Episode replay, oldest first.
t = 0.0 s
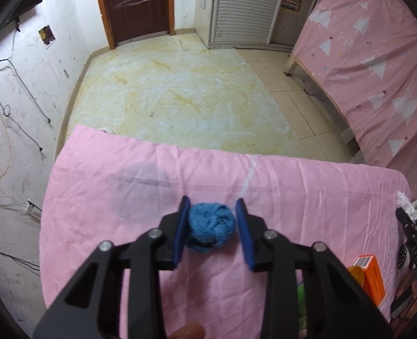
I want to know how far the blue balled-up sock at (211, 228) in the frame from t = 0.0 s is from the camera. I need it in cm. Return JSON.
{"estimate_cm": 9.6}
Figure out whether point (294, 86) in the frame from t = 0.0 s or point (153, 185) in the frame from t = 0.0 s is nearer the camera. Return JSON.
{"estimate": "point (153, 185) in the frame from t = 0.0 s"}
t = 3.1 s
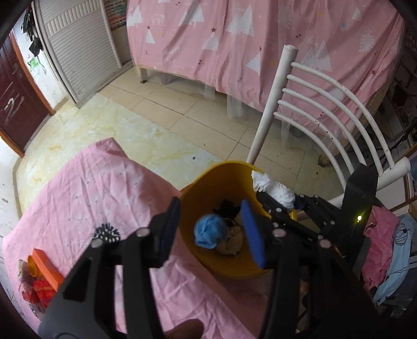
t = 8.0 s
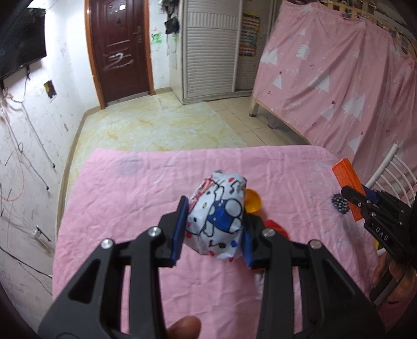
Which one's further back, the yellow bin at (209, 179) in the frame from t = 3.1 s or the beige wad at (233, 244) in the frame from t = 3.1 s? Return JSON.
{"estimate": "beige wad"}
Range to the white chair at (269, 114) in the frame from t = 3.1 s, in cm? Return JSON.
{"estimate_cm": 38.1}
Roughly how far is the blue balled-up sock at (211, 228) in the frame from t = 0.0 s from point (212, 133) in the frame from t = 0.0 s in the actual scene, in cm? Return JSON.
{"estimate_cm": 99.2}
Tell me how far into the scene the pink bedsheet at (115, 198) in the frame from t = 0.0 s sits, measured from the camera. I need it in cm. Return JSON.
{"estimate_cm": 12.0}
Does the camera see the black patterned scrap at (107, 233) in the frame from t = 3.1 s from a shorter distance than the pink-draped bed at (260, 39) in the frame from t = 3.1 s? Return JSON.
{"estimate": true}
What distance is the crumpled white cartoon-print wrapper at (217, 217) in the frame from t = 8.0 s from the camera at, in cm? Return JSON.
{"estimate_cm": 9.0}
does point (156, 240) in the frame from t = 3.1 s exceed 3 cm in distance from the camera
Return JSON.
{"estimate": true}
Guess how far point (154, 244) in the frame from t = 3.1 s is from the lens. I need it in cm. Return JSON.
{"estimate_cm": 7.2}
